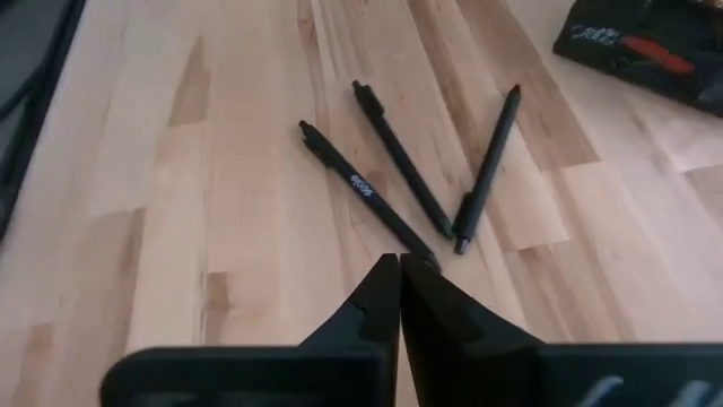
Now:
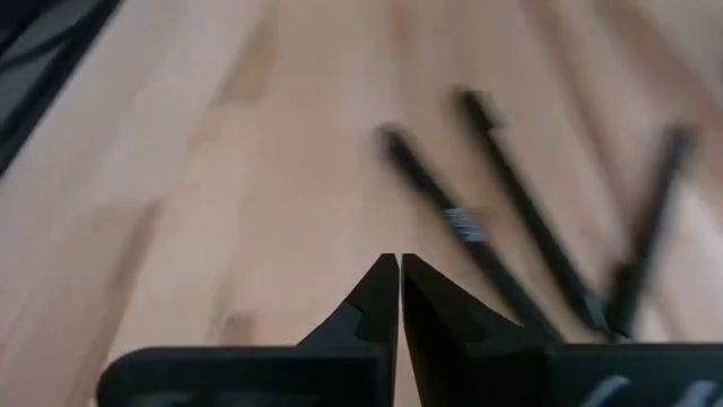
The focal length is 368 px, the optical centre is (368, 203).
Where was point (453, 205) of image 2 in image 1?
[355, 172]
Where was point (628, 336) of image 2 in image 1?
[469, 239]
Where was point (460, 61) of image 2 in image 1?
[353, 58]
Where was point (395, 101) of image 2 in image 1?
[307, 100]
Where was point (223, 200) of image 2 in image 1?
[189, 200]
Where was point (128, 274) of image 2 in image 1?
[132, 263]
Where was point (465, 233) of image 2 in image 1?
[364, 191]
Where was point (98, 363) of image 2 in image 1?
[128, 322]
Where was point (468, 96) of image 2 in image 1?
[356, 91]
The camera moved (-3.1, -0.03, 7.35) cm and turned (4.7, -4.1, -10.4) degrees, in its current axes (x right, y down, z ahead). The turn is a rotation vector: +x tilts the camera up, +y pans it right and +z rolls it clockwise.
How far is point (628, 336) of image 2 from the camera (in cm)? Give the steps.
Match in image 1: (469, 239)
Lens distortion: small
Without the rotation = (469, 239) rotated by (-4.7, 4.1, 10.4) degrees = (488, 292)
Parallax in x = 488 − 628 = -140 px
Pixels from centre = 488 − 368 = 120 px
Depth = (focal length × move right − pixels from centre × move ahead) / parallax = (368 × (-3.1) − 120 × 7.35) / (-140) = (-1140.8 − 882) / (-140) = -2022.8 / (-140) = 14.4 cm
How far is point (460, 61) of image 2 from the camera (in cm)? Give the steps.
Match in image 1: (353, 58)
Lens distortion: small
Without the rotation = (353, 58) rotated by (-4.7, 4.1, 10.4) degrees = (402, 93)
Parallax in x = 402 − 460 = -58 px
Pixels from centre = 402 − 368 = 34 px
Depth = (focal length × move right − pixels from centre × move ahead) / parallax = (368 × (-3.1) − 34 × 7.35) / (-58) = (-1140.8 − 249.9) / (-58) = -1390.7 / (-58) = 24.0 cm
